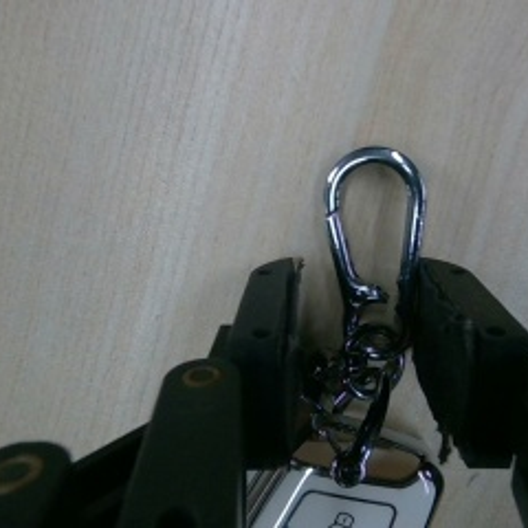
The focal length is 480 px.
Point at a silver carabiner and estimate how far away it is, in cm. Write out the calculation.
Location: (379, 339)
Edges: (375, 148), (375, 359)
Span in the image = 359 − 148 = 211 px
Real span ≈ 4.4 cm
Distance = focal length × real span / span in the image = 480 × 4.4 / 211 = 10.0 cm
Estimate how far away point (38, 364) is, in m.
0.113
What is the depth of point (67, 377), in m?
0.113
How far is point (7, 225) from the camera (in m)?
0.108
